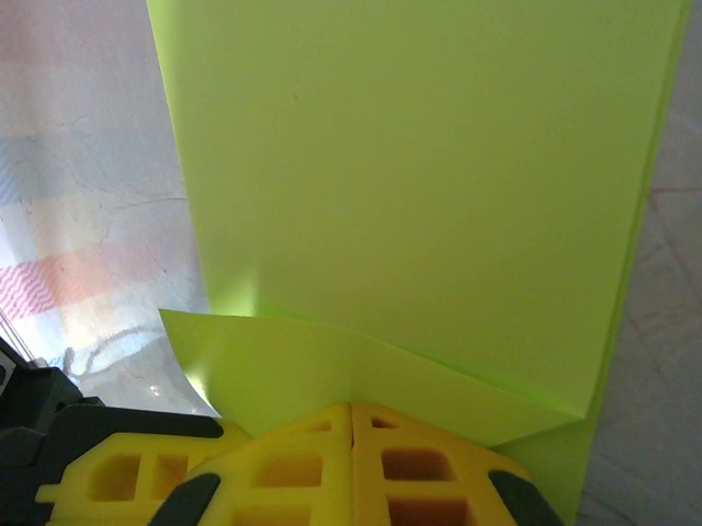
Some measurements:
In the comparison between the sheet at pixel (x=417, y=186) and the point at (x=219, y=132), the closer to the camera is the sheet at pixel (x=417, y=186).
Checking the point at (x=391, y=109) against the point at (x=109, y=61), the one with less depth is the point at (x=391, y=109).
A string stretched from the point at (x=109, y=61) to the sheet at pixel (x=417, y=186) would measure 0.109 metres.
